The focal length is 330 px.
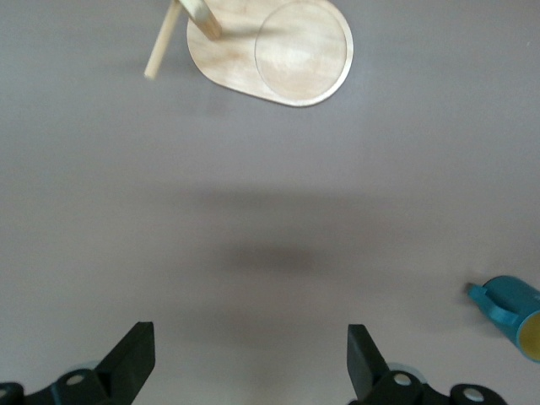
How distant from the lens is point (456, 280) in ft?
1.610

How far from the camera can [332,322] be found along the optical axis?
51.5 cm

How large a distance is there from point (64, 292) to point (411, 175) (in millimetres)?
565

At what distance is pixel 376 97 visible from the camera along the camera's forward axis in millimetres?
435

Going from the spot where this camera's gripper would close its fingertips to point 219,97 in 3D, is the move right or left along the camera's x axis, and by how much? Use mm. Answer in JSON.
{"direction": "left", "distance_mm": 61}

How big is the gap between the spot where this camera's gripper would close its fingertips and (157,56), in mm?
251

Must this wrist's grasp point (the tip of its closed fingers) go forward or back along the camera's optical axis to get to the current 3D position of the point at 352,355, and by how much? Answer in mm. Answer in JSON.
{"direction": "back", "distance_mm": 22}

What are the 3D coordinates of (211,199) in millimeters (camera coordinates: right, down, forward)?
(-89, -10, 478)

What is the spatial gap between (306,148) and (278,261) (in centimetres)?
17.4

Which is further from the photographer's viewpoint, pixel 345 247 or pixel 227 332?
pixel 227 332

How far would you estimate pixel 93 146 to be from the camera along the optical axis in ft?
1.533

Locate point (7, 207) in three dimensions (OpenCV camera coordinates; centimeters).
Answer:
(-40.5, 0.3, 49.4)

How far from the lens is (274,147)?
1.498 feet

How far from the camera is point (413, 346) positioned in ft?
1.703

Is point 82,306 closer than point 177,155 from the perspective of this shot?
No

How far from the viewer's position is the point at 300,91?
43.1 centimetres

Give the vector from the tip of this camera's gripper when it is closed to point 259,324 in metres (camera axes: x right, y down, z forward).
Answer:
(-0.011, 0.127, 0.357)

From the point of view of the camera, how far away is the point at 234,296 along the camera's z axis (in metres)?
0.512

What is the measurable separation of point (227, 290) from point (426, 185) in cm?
33.4

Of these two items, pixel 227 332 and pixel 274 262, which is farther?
pixel 227 332

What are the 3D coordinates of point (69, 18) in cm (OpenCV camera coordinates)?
(-26.9, -24.9, 42.9)

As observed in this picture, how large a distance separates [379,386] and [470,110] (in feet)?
1.458

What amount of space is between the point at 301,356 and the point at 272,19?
49.8 centimetres

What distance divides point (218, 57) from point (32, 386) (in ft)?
2.089

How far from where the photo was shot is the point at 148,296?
51.9cm
